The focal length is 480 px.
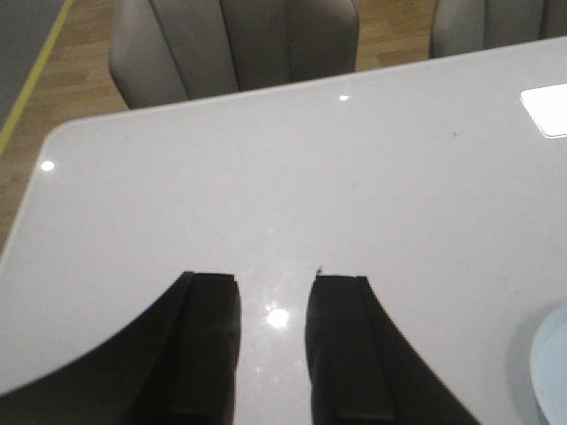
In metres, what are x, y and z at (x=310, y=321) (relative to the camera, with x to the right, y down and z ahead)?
(0.006, 0.023, 0.102)

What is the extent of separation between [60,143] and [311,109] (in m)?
0.42

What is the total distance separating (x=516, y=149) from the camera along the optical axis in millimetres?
648

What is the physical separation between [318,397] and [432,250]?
0.51 m

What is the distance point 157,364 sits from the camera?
78mm

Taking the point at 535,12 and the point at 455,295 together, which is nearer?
the point at 455,295

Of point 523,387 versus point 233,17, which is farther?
point 233,17

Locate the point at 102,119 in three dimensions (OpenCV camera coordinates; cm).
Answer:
(-31.0, -15.9, 81.6)

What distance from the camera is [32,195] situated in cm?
71.1

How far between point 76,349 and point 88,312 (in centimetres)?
4.4

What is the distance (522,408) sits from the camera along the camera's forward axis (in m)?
0.45

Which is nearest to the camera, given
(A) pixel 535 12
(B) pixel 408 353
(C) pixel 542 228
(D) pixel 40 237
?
(B) pixel 408 353

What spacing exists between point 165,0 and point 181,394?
988mm

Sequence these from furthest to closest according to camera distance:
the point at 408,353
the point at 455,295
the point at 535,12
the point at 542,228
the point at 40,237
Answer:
the point at 535,12 > the point at 40,237 > the point at 542,228 > the point at 455,295 > the point at 408,353

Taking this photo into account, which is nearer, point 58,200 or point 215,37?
point 58,200

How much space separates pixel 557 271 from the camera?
0.53 metres

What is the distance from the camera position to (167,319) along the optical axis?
93mm

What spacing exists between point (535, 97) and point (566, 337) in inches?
14.97

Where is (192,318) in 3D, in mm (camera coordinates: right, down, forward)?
(-19, 22, 99)

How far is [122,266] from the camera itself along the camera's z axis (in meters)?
0.60

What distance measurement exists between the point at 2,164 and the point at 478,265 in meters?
2.40

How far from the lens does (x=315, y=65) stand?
1.00 metres

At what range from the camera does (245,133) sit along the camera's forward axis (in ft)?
2.44
